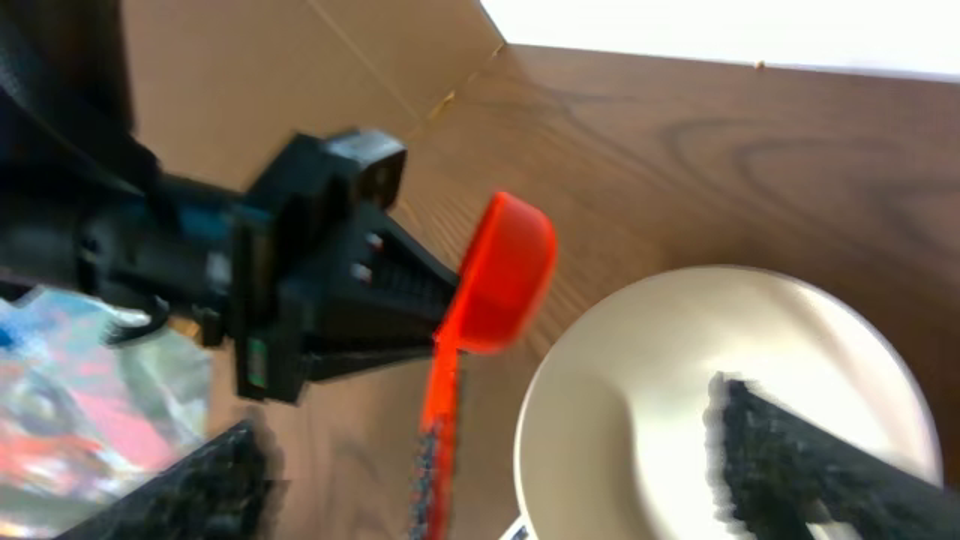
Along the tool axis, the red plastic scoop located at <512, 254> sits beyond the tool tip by 3.3 in.
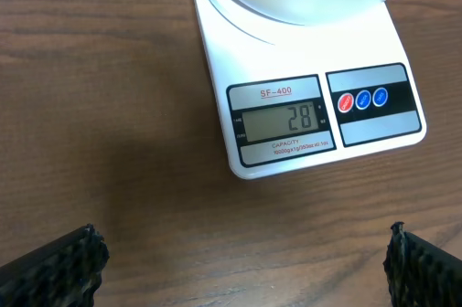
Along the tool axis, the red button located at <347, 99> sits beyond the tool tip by 5.3 in.
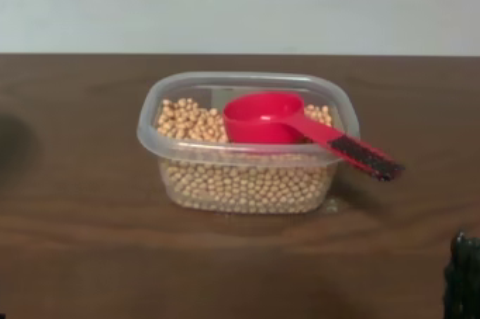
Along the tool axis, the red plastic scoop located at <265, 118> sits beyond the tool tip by 10.1 in.
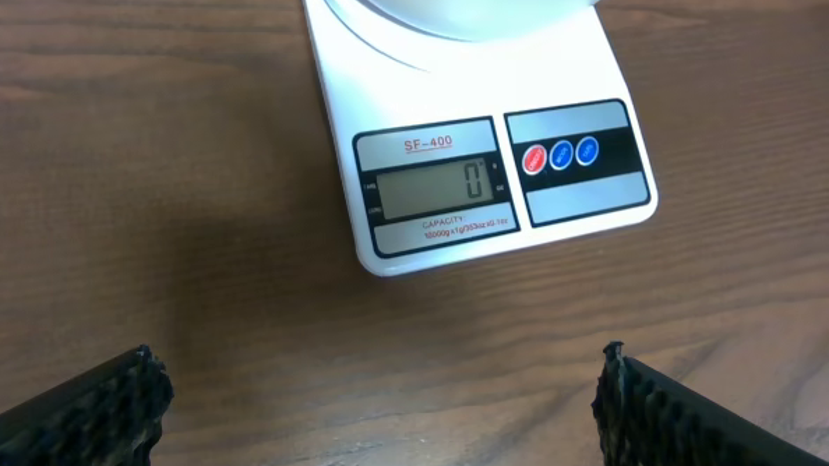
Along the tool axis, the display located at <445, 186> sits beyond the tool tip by 4.6 in.
